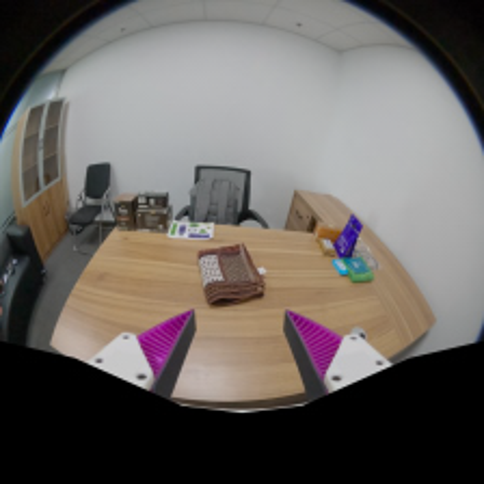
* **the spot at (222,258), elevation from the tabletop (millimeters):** 45
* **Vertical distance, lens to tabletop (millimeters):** 442
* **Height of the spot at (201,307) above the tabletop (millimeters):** 0
